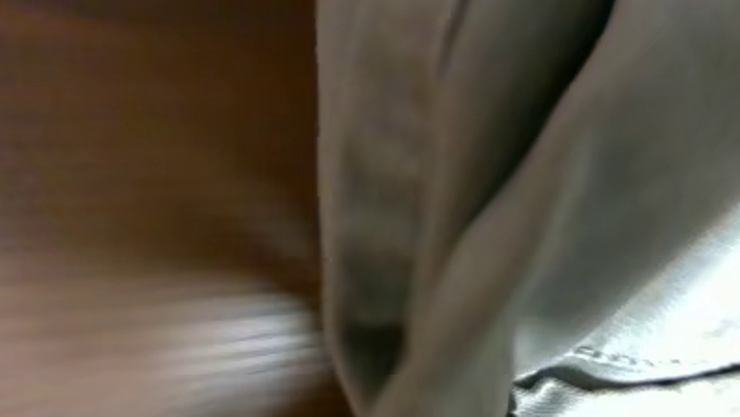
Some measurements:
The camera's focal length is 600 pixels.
Can you tell if point (x=540, y=347) is more than 28 cm away from the camera?
A) Yes
B) No
B
How far does point (x=184, y=195) sit from point (x=104, y=136)?
1.4 cm.
How far off is point (x=153, y=399) from whoever took this picture?
A) 6.5 cm
B) 11.0 cm
B
What's the camera's distance to point (x=184, y=195)?
A) 32.3 cm
B) 5.4 cm
C) 17.8 cm
D) 9.8 cm
D
Give an estimate of the distance between point (x=477, y=138) and point (x=496, y=282).
A) 2.6 cm
B) 4.8 cm
A
What's the depth of point (x=496, y=282) in this frame?
A) 3.8 cm
B) 10.4 cm
C) 2.3 cm
D) 6.3 cm
B
From the camera's point of view, is point (x=104, y=136) more than 4 cm away?
A) Yes
B) No
A
